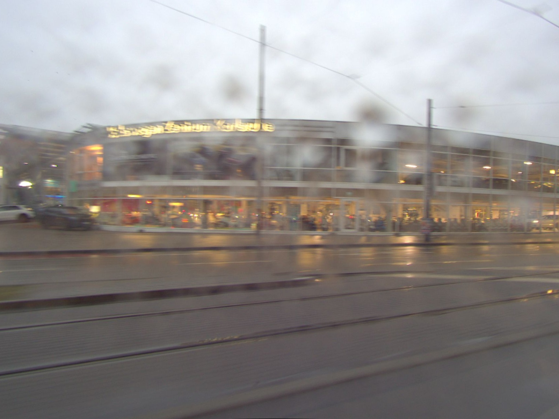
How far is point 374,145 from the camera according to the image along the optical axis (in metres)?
22.8

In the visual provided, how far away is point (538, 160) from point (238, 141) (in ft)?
80.5

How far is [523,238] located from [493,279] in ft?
51.7

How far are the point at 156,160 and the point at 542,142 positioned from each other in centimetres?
3057

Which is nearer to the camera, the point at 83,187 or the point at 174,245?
the point at 174,245

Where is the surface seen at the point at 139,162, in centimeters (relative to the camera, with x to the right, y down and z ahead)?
(-973, -312, 2381)

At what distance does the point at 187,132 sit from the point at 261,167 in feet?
18.1

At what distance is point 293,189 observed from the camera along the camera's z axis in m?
23.4

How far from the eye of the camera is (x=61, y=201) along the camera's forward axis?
99.2 ft

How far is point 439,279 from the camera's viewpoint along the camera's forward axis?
741cm

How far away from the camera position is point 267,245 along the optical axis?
72.6 feet

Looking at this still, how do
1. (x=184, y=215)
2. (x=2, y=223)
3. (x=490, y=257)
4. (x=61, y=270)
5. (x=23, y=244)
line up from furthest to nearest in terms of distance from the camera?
(x=2, y=223) > (x=184, y=215) > (x=23, y=244) > (x=490, y=257) > (x=61, y=270)

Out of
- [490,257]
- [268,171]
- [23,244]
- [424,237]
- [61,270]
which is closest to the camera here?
[61,270]

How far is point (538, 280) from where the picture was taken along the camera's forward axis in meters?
7.60

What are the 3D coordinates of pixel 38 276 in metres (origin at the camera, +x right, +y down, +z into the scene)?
(-5.35, 1.43, 7.59)

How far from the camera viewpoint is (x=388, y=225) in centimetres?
2415

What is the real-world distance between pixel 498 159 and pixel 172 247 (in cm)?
2903

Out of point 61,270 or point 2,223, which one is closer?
point 61,270

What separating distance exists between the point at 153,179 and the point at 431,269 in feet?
63.4

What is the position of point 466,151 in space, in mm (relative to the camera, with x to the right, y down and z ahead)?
(13533, -4015, 24983)

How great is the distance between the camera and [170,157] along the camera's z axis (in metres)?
22.8

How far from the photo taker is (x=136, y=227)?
77.7 feet

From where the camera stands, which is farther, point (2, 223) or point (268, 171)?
point (2, 223)
